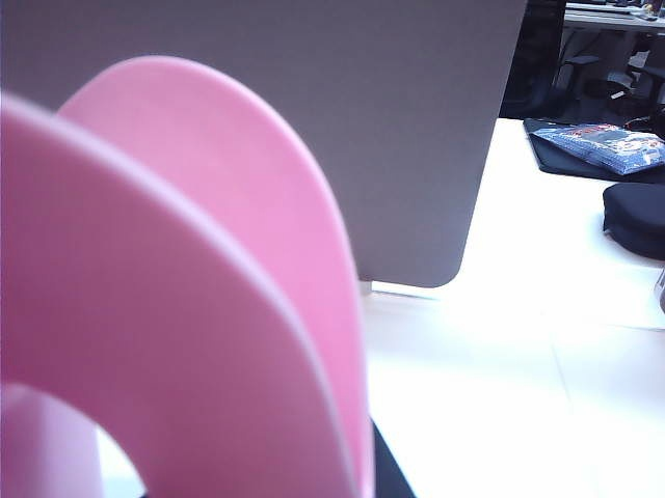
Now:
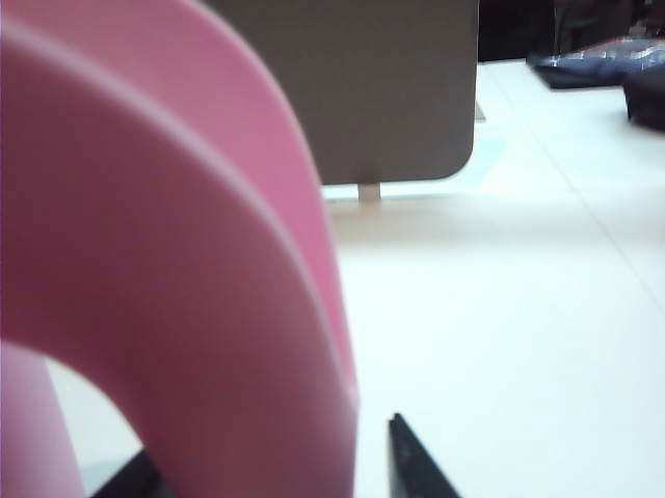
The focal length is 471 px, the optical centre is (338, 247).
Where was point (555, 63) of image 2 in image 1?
[550, 138]
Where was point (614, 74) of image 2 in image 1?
[600, 163]
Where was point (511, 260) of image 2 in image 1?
[480, 392]
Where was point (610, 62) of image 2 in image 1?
[599, 152]
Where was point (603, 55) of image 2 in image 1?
[594, 142]
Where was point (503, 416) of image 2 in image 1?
out of view
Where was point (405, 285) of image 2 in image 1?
[387, 407]
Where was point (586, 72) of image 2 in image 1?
[576, 154]
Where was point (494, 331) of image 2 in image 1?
[456, 475]
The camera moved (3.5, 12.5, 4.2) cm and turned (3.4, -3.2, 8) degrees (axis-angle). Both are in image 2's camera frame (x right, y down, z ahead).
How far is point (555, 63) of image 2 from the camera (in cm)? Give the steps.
Match in image 1: (550, 138)
Lens distortion: small
Corrected for the turn = (550, 138) rotated by (-3.4, 3.2, -8) degrees = (563, 134)
Shift in y = 134 - 63 = 71 px
Pixels from centre = 134 - 247 = -113 px
Depth = (focal length * move down - pixels from centre * move ahead) / shift = (471 * 12.5 - (-113) * 4.2) / 71 = (5887.5 - (-474.6)) / 71 = 6362.1 / 71 = 89.6 cm
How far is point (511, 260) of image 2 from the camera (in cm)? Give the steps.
Match in image 1: (480, 392)
Lens distortion: small
Corrected for the turn = (480, 392) rotated by (-3.4, 3.2, -8) degrees = (534, 402)
Shift in y = 402 - 260 = 142 px
Pixels from centre = 402 - 247 = 155 px
Depth = (focal length * move down - pixels from centre * move ahead) / shift = (471 * 12.5 - 155 * 4.2) / 142 = (5887.5 - 651) / 142 = 5236.5 / 142 = 36.9 cm
